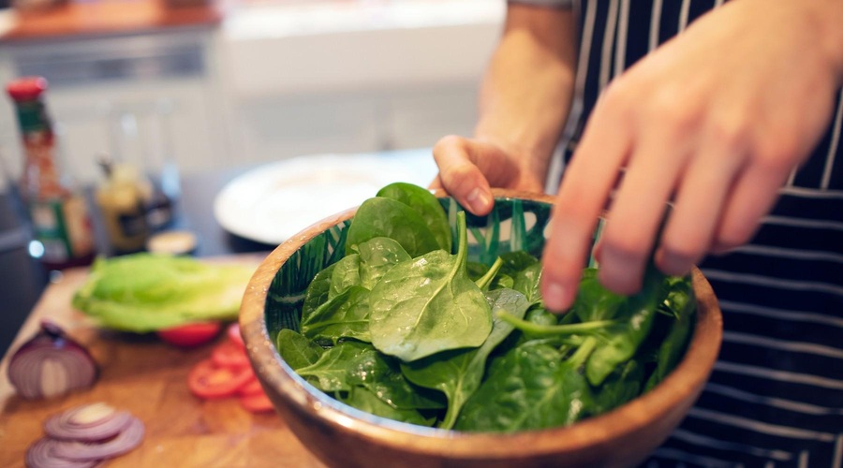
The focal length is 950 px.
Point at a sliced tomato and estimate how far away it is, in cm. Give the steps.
Position in the image: (190, 333)
Edge pixels: (158, 337), (221, 328)
Size in the image = sqrt((221 - 158)**2 + (337 - 328)**2) = 64 px
Real size ~ 5.3 cm
Distance = focal length * real size / size in the image = 950 * 5.3 / 64 = 78.7 cm
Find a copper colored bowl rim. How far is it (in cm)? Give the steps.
Position in the image: (457, 440)
Edge pixels: (251, 358), (693, 395)
Size in the image = sqrt((693 - 251)**2 + (395 - 358)**2) = 444 px
Real size ~ 22.3 cm
Distance = focal length * real size / size in the image = 950 * 22.3 / 444 = 47.7 cm
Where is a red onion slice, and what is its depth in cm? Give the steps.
Position in the image: (103, 446)
Edge pixels: (56, 456), (142, 434)
Size in the image = sqrt((142 - 56)**2 + (456 - 434)**2) = 89 px
Real size ~ 6.4 cm
Distance = focal length * real size / size in the image = 950 * 6.4 / 89 = 68.3 cm
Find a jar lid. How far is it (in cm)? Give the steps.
Position in the image: (172, 242)
Edge pixels: (146, 244), (198, 241)
Size in the image = sqrt((198 - 146)**2 + (244 - 241)**2) = 52 px
Real size ~ 5.2 cm
Distance = focal length * real size / size in the image = 950 * 5.2 / 52 = 95.0 cm
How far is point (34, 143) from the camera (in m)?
0.906
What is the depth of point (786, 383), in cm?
76.8
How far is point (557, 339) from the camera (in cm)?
52.7
